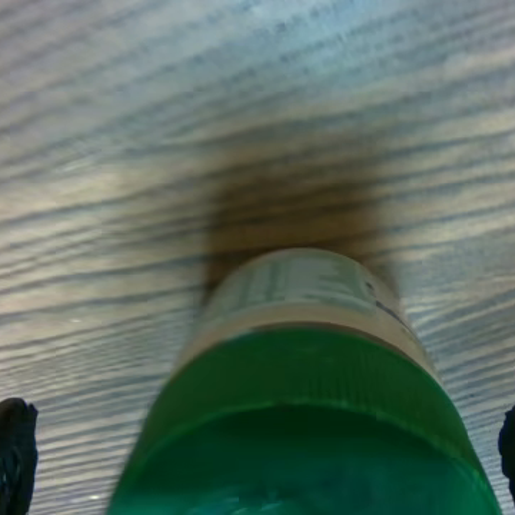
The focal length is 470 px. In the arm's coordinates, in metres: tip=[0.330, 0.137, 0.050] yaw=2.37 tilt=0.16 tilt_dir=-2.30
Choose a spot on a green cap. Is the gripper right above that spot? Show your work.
Green cap: at (306, 417)
Going straight down, the gripper lands at: (282, 314)
Error right in the picture: about 0.004 m
Error up in the picture: about 0.019 m, after correcting for the viewing angle (in raw pixels, the point is below the landing spot)
Picture right, in the arm's axes = (cos(yaw), sin(yaw)) = (cos(2.37), sin(2.37)) = (-0.717, 0.697)
Picture up, in the arm's axes = (-sin(yaw), cos(yaw)) = (-0.697, -0.717)
Move = error right * picture right + error up * picture up = 0.004 * (-0.717, 0.697) + 0.019 * (-0.697, -0.717) = (-0.016, -0.011) m
Target = tip + move = (0.330, 0.137) + (-0.016, -0.011) = (0.314, 0.126) m
Distance to move = sqrt((-0.016)^2 + (-0.011)^2) = 0.019 m
Lined up (within 0.02 m)? 0.019 < 0.02, so yes
